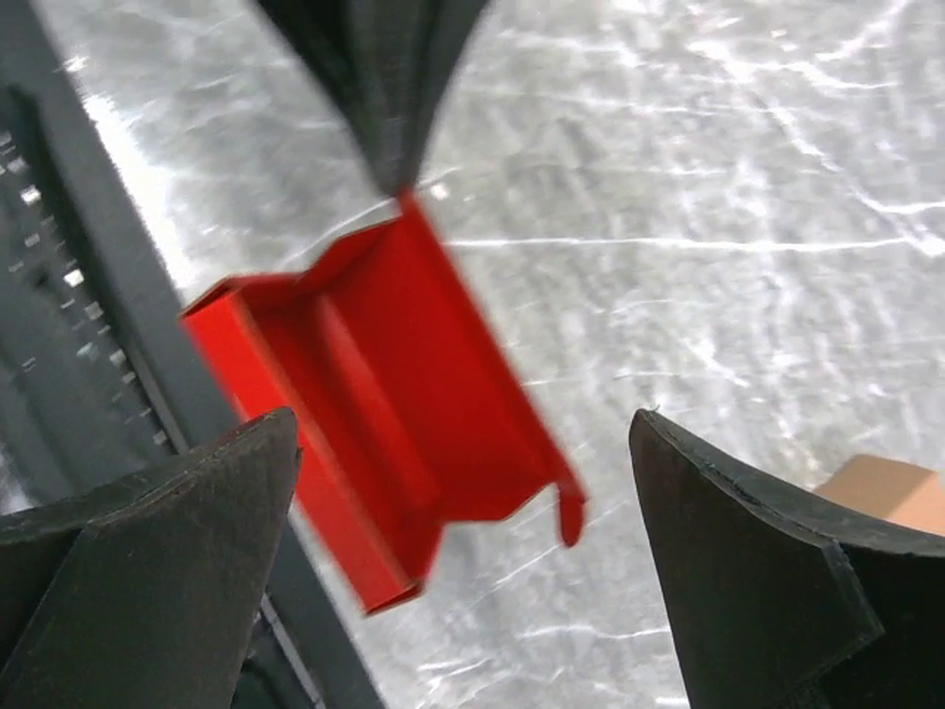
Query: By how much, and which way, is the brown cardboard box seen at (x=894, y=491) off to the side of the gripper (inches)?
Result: Estimate: 9.4 inches right.
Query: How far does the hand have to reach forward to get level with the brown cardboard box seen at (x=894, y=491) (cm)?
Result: About 6.9 centimeters.
